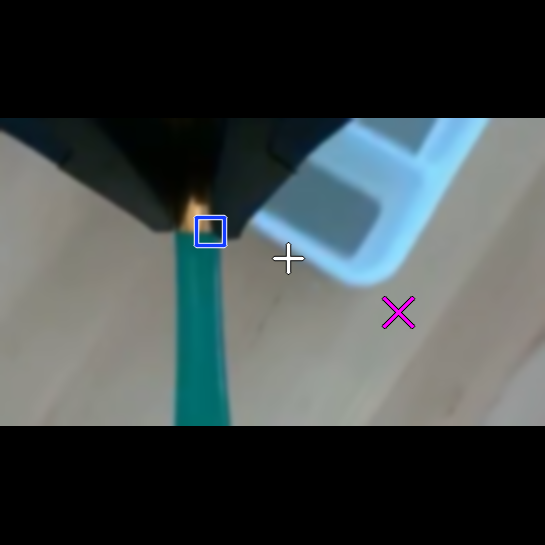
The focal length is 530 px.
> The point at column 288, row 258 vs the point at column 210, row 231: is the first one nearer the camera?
no
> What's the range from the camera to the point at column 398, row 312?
28.0cm
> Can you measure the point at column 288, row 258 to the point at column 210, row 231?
18.0cm
